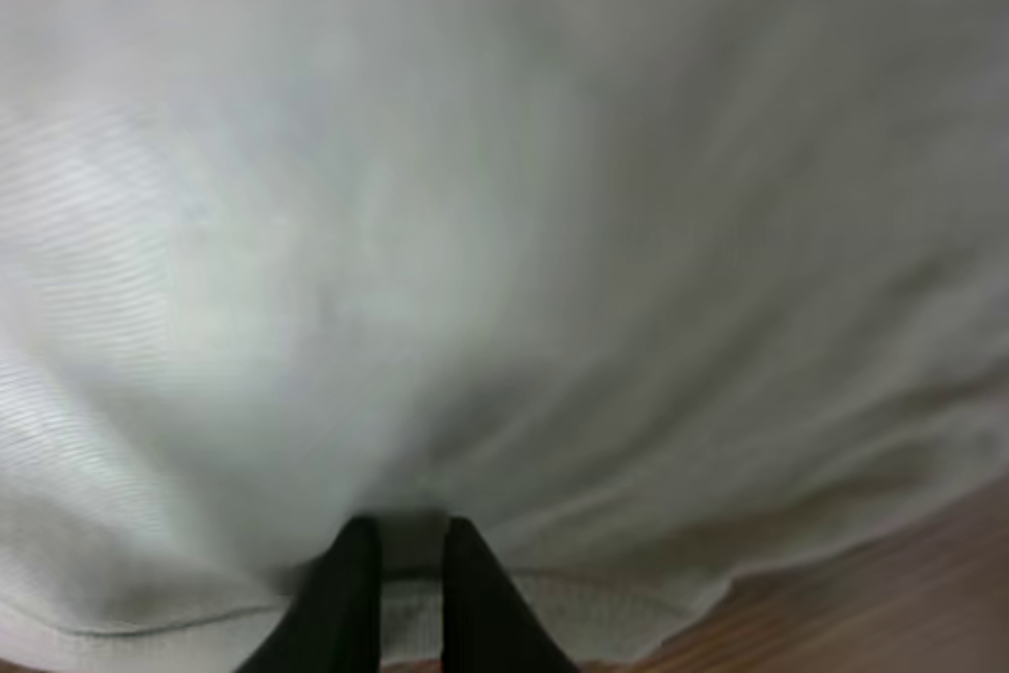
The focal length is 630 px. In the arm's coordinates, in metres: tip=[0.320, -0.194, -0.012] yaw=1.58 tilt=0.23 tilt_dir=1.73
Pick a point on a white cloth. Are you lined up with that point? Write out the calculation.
White cloth: pixel (540, 256)
Where the gripper would land: (400, 519)
Offset right in the image ≈ 0.019 m
Offset up in the image ≈ 0.044 m
Image right, in the arm's axes = (cos(yaw), sin(yaw)) = (cos(1.58), sin(1.58)) = (-0.009, 1.000)
Image up, in the arm's axes = (-sin(yaw), cos(yaw)) = (-1.000, -0.009)
Move = offset right * image right + offset up * image up = 0.019 * (-0.009, 1.000) + 0.044 * (-1.000, -0.009) = (-0.044, 0.019) m
Goal = tip + move = (0.320, -0.194) + (-0.044, 0.019) = (0.276, -0.175) m
Length of the move = sqrt((-0.044)^2 + 0.019^2) = 0.048 m
Lined up (within 0.02 m)? 0.048 >= 0.02, so no
